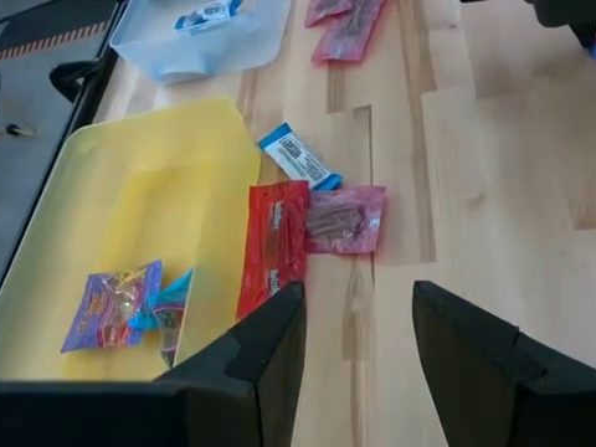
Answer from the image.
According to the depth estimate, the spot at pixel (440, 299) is 9.0 cm from the camera.
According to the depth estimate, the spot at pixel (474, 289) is 24.9 cm from the camera.
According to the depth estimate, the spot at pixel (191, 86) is 47.4 cm from the camera.
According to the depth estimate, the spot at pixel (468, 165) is 29.0 cm from the camera.
